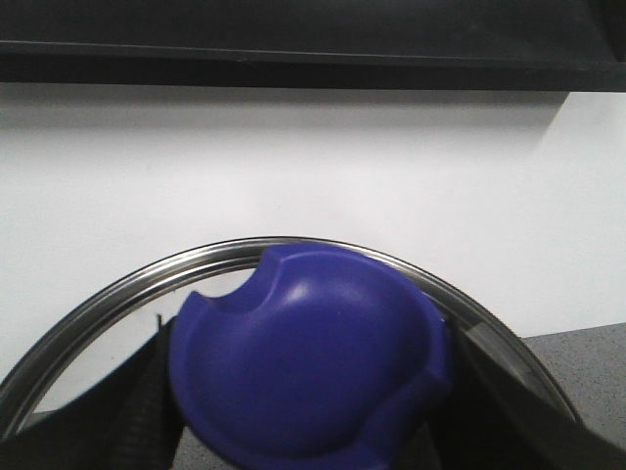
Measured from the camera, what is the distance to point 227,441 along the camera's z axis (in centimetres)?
8.6

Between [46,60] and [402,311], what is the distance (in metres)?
0.24

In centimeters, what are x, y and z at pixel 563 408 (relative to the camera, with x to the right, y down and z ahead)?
(7.7, 5.9, 15.0)

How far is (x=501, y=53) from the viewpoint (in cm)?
34.3

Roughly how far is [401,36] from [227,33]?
0.12 meters

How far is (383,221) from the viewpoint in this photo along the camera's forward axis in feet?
1.44

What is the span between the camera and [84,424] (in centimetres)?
6.9

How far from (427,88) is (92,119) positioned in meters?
0.23

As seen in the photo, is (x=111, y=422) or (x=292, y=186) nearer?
(x=111, y=422)

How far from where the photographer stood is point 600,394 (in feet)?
1.64

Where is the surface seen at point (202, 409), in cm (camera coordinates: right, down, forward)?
(-2.1, 3.6, 9.1)

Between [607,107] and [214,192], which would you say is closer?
[214,192]

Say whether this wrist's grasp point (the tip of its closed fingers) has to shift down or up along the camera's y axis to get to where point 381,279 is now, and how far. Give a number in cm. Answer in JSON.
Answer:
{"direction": "up", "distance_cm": 1.7}

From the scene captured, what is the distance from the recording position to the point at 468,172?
1.462 feet

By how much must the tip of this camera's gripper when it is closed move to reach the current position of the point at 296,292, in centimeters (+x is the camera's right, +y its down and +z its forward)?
(-0.4, -1.4, 0.0)

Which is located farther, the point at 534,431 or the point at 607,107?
the point at 607,107

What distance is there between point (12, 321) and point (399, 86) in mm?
345

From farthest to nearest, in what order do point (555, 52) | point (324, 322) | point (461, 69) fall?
point (555, 52), point (461, 69), point (324, 322)

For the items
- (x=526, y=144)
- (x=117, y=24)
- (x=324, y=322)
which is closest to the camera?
(x=324, y=322)

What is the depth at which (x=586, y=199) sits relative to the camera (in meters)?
0.50

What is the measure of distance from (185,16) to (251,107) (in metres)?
0.10

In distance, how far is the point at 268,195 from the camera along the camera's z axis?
1.306ft

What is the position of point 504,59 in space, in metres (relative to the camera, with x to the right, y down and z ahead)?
(0.132, -0.108, 0.337)

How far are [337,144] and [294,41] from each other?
0.379 feet

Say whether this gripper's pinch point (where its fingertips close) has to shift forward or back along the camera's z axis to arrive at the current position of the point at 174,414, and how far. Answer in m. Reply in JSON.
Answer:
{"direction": "back", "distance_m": 0.021}

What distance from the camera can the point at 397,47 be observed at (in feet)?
1.05

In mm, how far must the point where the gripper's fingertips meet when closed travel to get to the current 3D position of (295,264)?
21
